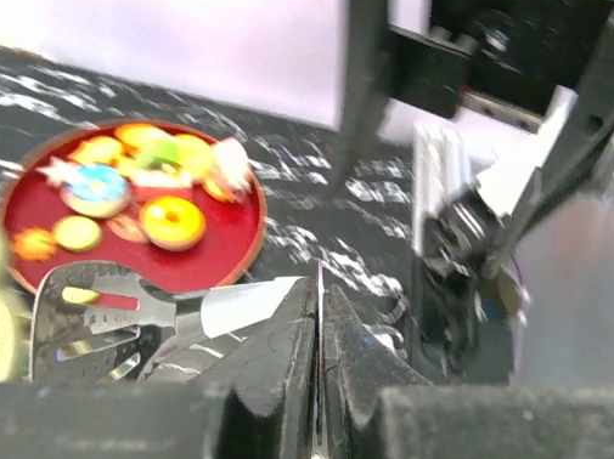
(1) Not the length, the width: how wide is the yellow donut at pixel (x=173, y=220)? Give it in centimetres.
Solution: Probably around 7.1 centimetres.
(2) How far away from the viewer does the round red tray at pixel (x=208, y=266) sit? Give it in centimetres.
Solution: Roughly 62.1 centimetres from the viewpoint.
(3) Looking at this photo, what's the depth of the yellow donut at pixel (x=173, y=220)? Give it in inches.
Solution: The camera is 24.4 inches from the yellow donut at pixel (x=173, y=220).
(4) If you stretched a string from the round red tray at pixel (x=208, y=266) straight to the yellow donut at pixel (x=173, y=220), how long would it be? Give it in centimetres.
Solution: I get 6.8 centimetres.
